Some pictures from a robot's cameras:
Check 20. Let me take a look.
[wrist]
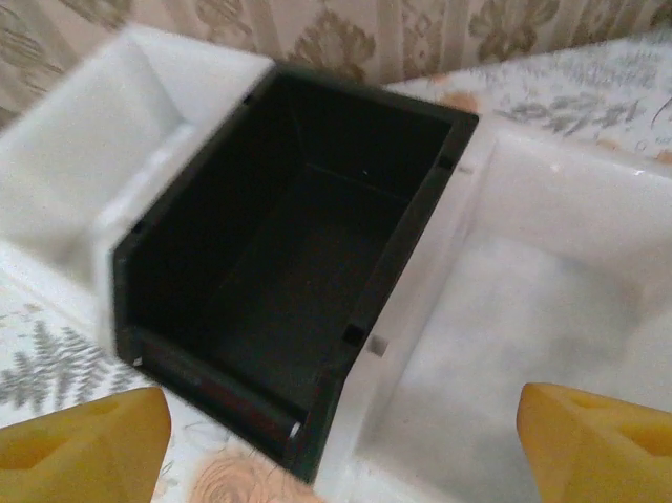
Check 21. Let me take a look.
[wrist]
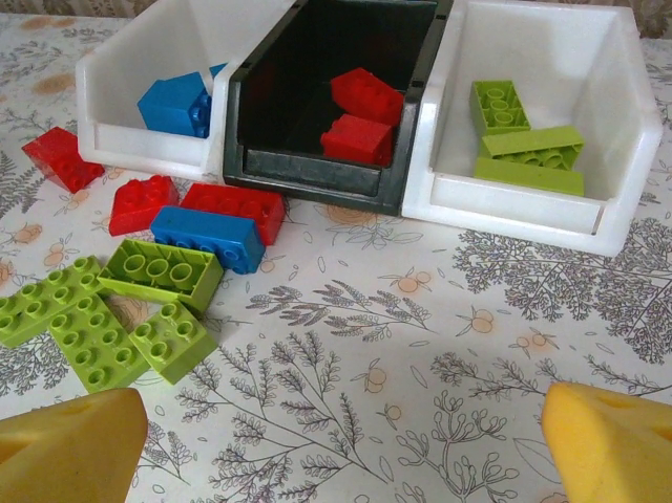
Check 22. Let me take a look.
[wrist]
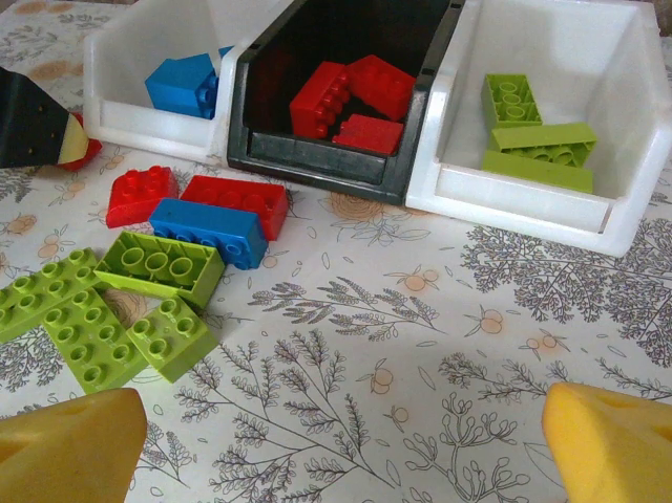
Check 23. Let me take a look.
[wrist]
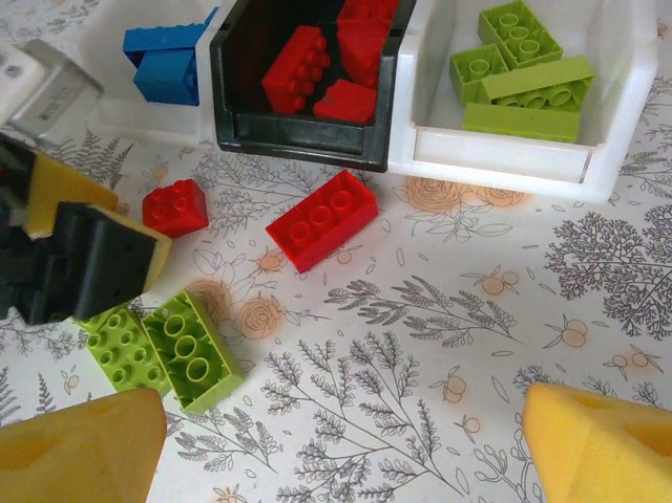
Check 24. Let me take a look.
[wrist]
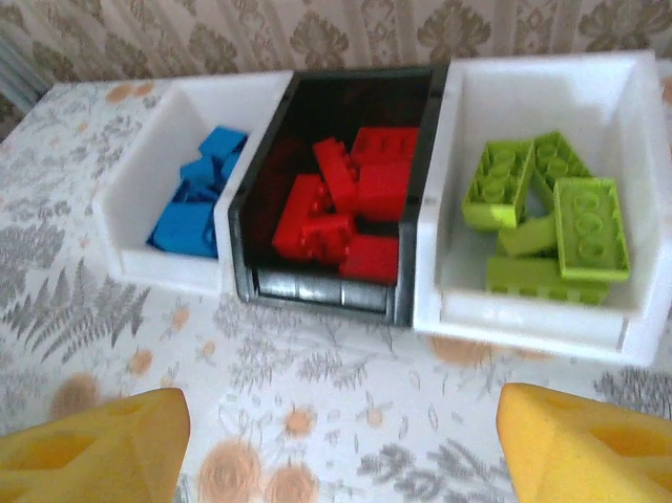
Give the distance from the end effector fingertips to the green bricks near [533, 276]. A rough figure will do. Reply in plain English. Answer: 7 inches away.
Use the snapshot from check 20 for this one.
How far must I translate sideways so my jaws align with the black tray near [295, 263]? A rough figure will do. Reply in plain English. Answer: 1 inch left, roughly.
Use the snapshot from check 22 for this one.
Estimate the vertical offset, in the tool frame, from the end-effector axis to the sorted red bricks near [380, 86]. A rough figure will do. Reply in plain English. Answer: Move 2 inches up.
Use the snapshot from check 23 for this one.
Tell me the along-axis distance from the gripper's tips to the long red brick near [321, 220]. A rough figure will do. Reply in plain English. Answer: Around 7 inches forward.
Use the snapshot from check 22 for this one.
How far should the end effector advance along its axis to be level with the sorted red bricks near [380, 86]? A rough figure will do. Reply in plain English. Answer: About 11 inches.
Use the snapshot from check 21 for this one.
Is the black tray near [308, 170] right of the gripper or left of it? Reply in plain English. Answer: My answer: left.
